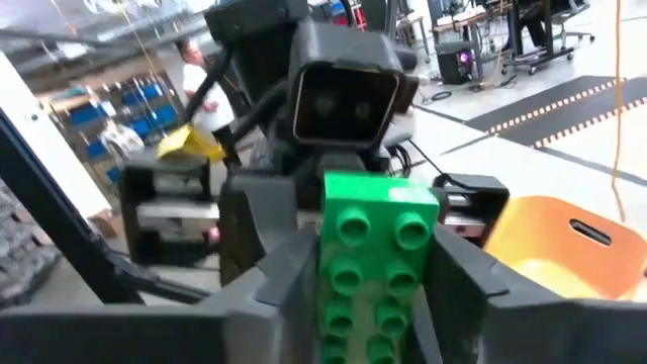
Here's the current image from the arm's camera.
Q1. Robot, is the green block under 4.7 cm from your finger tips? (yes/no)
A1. yes

